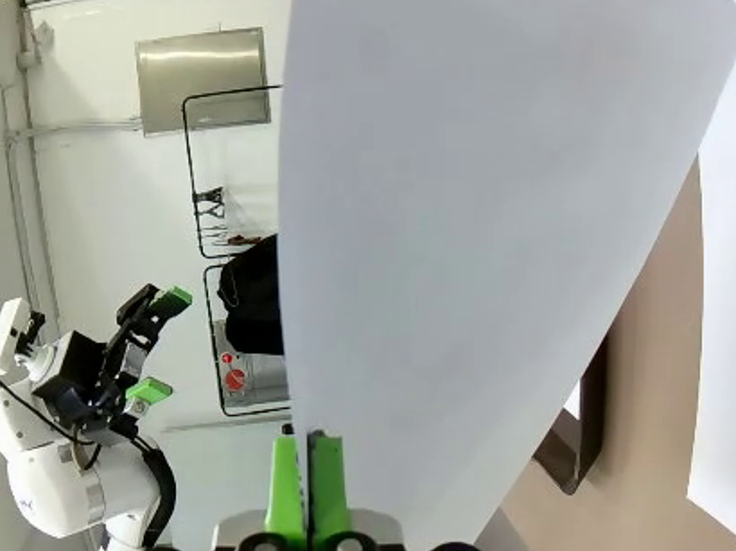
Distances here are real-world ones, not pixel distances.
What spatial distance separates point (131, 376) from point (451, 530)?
0.45 m

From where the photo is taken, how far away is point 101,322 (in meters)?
4.10

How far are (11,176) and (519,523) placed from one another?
3.79m

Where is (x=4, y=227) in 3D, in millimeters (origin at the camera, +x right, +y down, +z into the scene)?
(-2110, -291, 3363)

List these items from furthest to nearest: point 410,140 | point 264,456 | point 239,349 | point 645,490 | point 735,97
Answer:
1. point 264,456
2. point 239,349
3. point 645,490
4. point 735,97
5. point 410,140

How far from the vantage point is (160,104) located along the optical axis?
12.606ft

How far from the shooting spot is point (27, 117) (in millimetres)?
3748

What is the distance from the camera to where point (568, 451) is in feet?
1.71

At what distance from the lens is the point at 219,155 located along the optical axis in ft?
13.00

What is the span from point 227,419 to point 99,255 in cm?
144.5

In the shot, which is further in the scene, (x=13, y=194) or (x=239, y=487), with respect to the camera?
(x=239, y=487)

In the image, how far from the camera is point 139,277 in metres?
4.07

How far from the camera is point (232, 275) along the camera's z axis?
407.0 centimetres

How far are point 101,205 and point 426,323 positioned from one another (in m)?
4.19

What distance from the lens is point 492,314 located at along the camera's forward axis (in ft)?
0.52

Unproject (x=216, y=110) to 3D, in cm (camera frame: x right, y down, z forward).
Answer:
(-93.5, -103.7, 388.9)

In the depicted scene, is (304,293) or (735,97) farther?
(735,97)

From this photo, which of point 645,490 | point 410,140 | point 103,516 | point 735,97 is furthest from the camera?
point 103,516

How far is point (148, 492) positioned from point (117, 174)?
3.60 meters

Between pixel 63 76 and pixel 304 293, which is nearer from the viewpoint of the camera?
pixel 304 293

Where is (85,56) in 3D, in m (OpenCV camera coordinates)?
(-1.789, -1.421, 3.723)

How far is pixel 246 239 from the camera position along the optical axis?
4.09m

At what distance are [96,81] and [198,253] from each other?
4.315 ft
